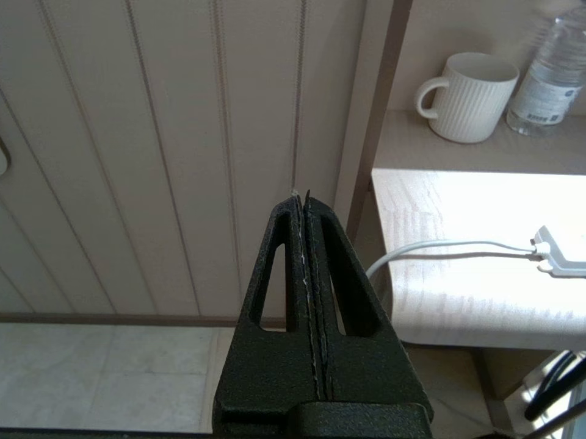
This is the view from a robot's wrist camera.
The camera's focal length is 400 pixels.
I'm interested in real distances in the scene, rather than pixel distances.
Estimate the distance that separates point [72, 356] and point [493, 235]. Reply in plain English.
Close to 1022mm.
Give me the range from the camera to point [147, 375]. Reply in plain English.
975mm or so.
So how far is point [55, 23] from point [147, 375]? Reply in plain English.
That's roughly 803mm.
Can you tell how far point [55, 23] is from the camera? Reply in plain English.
Point [55, 23] sits about 516mm away.
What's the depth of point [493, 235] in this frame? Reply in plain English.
I'd estimate 438mm.
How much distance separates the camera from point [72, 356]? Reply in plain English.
It's 995mm away.
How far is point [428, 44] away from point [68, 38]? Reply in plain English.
That's roughly 493mm.
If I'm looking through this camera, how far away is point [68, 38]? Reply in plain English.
Roughly 531mm.
